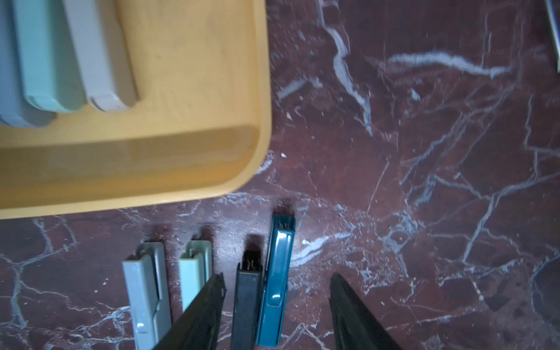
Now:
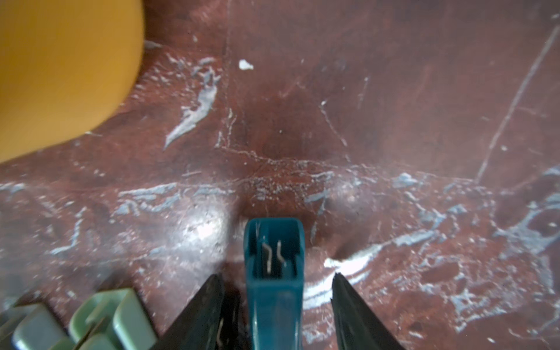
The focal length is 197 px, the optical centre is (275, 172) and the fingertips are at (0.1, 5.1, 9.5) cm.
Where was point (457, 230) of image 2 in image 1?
[361, 234]
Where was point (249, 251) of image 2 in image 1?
[274, 223]
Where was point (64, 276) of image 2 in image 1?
[179, 229]
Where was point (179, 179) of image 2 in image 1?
[248, 191]
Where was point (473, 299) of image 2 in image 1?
[371, 274]
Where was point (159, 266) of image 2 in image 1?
[226, 230]
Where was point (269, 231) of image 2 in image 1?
[281, 219]
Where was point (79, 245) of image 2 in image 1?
[194, 214]
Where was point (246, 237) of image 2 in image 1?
[273, 218]
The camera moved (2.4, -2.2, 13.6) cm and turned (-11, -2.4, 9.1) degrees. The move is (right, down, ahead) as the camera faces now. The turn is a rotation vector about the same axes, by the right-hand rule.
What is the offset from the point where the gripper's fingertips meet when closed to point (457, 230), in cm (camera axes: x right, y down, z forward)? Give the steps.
Same point in image 1: (361, 234)
Lens distortion: small
With the camera's turn undone = (361, 234) rotated by (11, 2.4, -9.1) degrees = (374, 181)
Parallax in x = 374 - 457 = -83 px
Pixels from centre = 374 - 275 = 99 px
Depth = (focal length × move right - pixels from centre × move ahead) / parallax = (197 × 2.4 - 99 × 13.6) / (-83) = (472.8 - 1346.4) / (-83) = -873.6 / (-83) = 10.5 cm
Right of the camera = (x - centre x) × depth / focal length = (457 - 275) × 10.5 / 197 = 9.7 cm
Down from the camera = (y - centre y) × depth / focal length = (230 - 172) × 10.5 / 197 = 3.1 cm
From the fingertips = (right, down, depth) - fingertips = (9.7, 3.1, 10.5) - (0.1, 5.1, 9.5) = (9.6, -2.0, 1.0) cm
Between the fingers? no
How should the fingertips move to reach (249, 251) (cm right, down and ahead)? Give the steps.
Same point in image 1: (274, 223)
Lens distortion: small
With the camera's turn undone = (274, 223) rotated by (11, 2.4, -9.1) degrees = (287, 183)
Parallax in y = 183 - 251 = -68 px
Pixels from centre = 183 - 172 = 11 px
Depth = (focal length × move down - pixels from centre × move ahead) / parallax = (197 × (-2.2) - 11 × 13.6) / (-68) = (-433.4 - 149.6) / (-68) = -583 / (-68) = 8.6 cm
Right of the camera ≈ -1.1 cm
Down from the camera ≈ 3.2 cm
From the fingertips = (right, down, depth) - fingertips = (-1.1, 3.2, 8.6) - (0.1, 5.1, 9.5) = (-1.2, -1.9, -0.9) cm
Between the fingers? no
